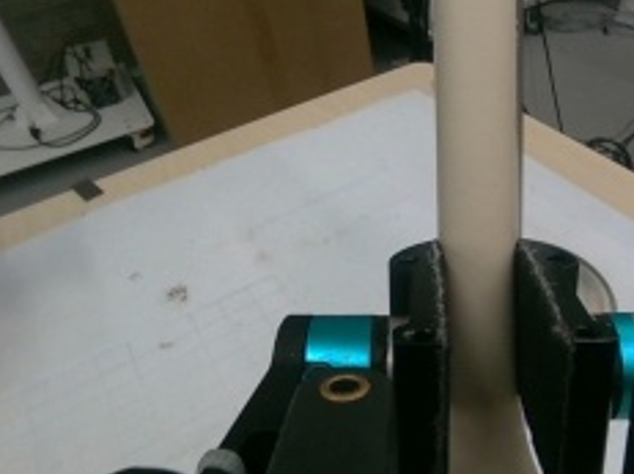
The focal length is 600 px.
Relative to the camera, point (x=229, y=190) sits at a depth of 61.0 cm.
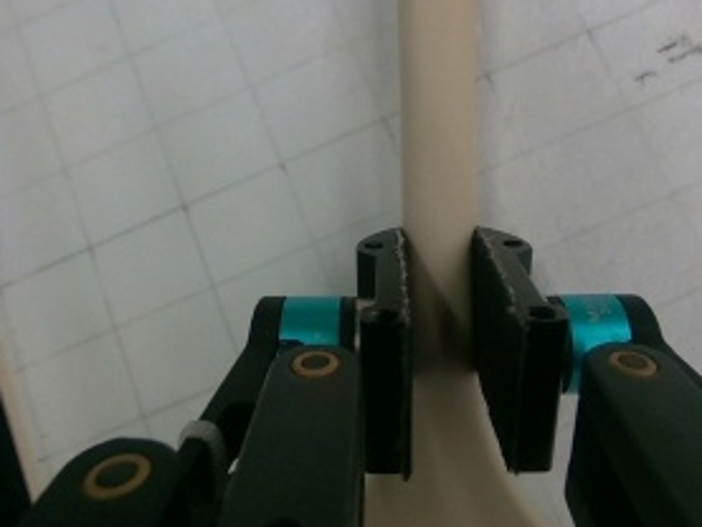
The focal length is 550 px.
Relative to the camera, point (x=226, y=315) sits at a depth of 11.9 cm.
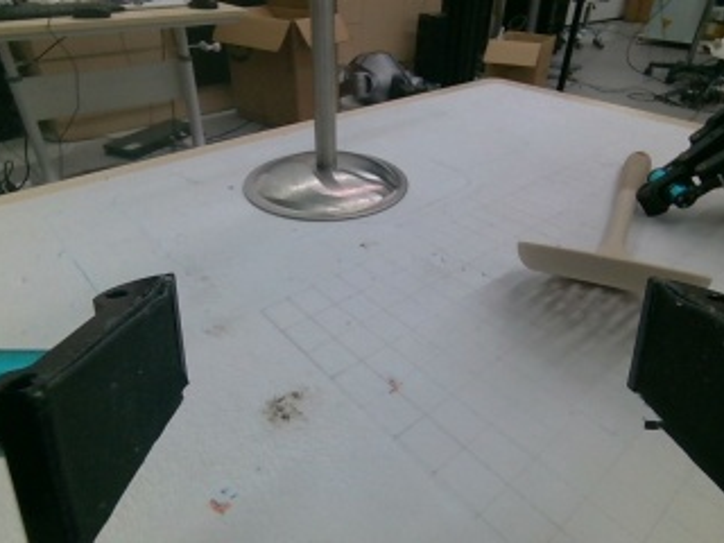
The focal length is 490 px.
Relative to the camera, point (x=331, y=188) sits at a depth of 43.3 cm.
